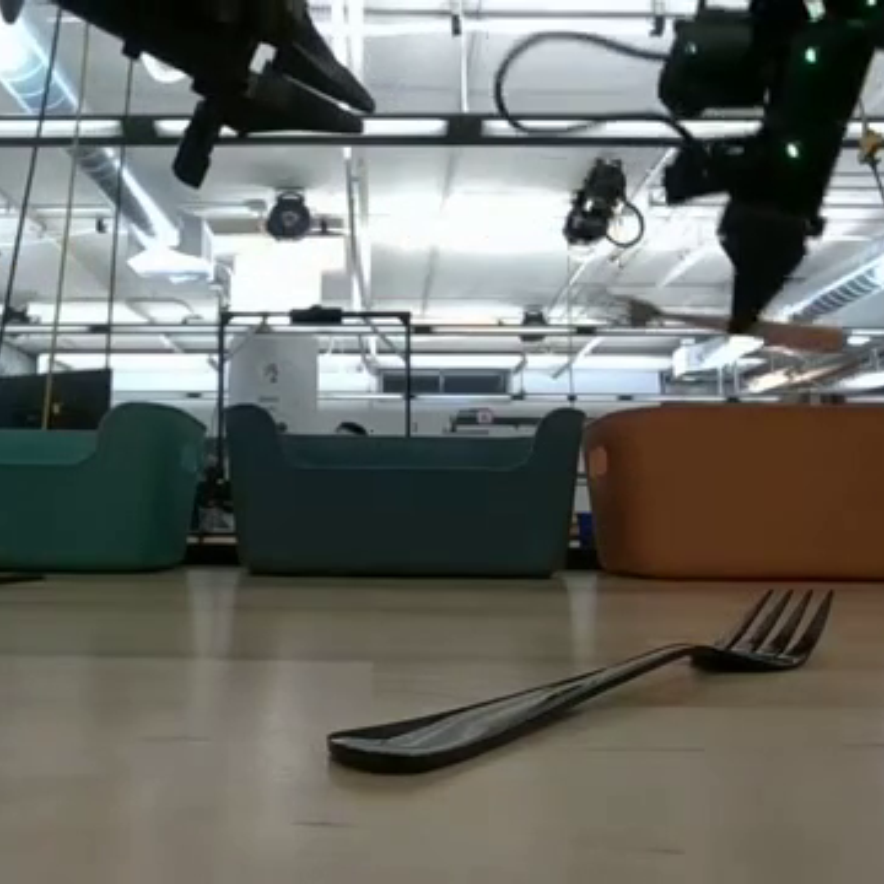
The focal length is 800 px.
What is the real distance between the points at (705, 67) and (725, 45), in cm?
1.8
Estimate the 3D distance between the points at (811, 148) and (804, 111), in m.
0.025
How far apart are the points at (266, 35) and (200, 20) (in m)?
0.040
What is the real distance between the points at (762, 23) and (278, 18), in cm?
34.1
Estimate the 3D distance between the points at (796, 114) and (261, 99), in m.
0.356
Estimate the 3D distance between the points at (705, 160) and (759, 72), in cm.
7.6
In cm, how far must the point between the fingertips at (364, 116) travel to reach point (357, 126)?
0.8
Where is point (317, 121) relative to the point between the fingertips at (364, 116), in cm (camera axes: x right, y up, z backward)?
-2.9, -0.8, 1.3
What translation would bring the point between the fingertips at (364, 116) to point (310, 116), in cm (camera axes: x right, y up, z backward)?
-3.3, -0.6, 1.4
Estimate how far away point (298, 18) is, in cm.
44.2
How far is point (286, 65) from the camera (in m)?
0.459
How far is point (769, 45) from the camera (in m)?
0.558
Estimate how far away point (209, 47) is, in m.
0.452
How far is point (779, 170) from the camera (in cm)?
55.1
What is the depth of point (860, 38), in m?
0.512
